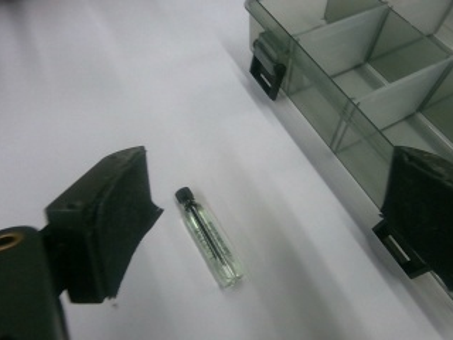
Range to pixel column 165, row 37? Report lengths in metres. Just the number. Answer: 0.223
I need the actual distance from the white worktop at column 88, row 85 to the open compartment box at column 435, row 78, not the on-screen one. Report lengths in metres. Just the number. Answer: 0.201
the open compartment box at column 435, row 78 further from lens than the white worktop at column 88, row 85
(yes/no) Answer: No
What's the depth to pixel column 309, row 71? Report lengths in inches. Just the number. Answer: 5.9
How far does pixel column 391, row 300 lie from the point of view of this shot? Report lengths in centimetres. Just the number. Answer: 12.8
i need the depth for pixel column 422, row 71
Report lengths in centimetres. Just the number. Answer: 13.7
